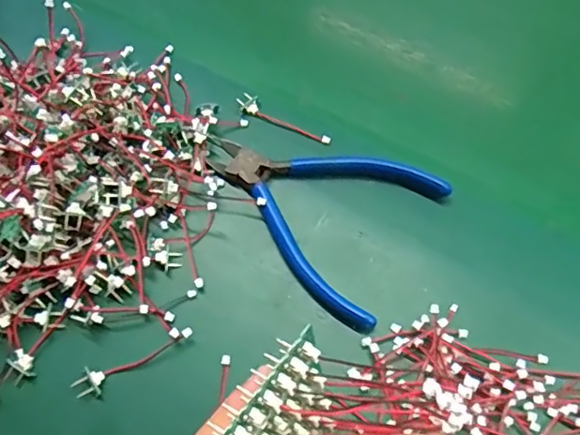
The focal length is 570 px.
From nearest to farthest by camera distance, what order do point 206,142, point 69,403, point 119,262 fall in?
point 69,403 → point 119,262 → point 206,142

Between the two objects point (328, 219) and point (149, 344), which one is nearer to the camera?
point (149, 344)

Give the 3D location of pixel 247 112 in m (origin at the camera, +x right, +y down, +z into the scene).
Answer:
(-0.029, -0.071, 0.380)

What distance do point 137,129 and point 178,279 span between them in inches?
3.81

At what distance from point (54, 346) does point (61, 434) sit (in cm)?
4.7

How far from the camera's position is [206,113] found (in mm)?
366

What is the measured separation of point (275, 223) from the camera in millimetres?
336

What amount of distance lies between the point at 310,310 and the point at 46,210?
15.4 centimetres

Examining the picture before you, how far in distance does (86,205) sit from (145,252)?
4.4 centimetres

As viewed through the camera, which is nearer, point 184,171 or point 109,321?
point 109,321

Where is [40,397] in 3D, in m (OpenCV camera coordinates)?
(-0.132, 0.096, 0.302)

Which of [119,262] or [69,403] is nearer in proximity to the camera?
[69,403]

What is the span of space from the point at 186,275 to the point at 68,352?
0.08 m

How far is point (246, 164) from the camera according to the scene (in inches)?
13.88

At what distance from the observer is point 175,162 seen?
35.1 centimetres

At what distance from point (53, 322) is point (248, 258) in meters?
0.11

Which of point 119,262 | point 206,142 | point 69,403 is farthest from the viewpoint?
point 206,142

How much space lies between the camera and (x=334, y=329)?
313 millimetres

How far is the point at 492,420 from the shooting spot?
11.28 inches

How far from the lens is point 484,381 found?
0.30m

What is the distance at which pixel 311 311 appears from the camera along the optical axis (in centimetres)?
31.9

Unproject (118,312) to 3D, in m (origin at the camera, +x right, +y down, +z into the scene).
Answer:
(-0.096, 0.054, 0.319)

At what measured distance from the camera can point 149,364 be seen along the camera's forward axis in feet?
1.01
